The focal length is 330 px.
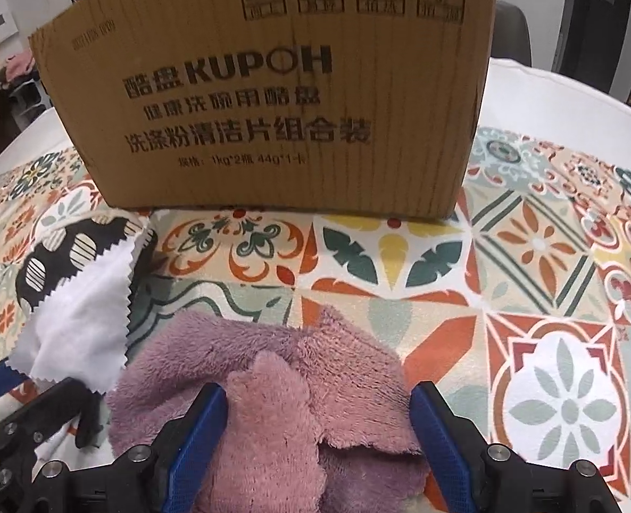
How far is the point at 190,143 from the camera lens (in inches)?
6.16

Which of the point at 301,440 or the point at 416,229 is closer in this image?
the point at 301,440

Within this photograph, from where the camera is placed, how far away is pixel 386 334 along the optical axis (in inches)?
5.43

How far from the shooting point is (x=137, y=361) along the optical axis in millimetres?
116

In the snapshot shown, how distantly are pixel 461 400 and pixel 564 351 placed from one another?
0.210ft

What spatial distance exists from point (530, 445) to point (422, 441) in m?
0.059

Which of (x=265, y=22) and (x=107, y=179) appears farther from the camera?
(x=107, y=179)

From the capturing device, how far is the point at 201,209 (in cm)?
20.3

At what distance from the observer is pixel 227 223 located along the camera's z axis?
19.1 centimetres

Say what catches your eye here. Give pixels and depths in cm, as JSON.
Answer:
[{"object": "crumpled purple towel", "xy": [281, 413], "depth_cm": 9.5}]

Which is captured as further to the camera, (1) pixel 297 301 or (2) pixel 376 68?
(1) pixel 297 301

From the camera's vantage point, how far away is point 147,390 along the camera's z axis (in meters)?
0.111

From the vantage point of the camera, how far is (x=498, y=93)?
30.7 cm

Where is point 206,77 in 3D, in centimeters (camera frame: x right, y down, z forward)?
(-4.8, -8.1, 12.5)

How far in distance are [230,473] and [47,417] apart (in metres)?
0.085

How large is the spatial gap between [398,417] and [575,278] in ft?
0.455

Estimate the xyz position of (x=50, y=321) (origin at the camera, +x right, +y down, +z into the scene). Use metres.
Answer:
(-0.133, 0.027, 0.122)

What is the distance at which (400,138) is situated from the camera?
13.7 cm
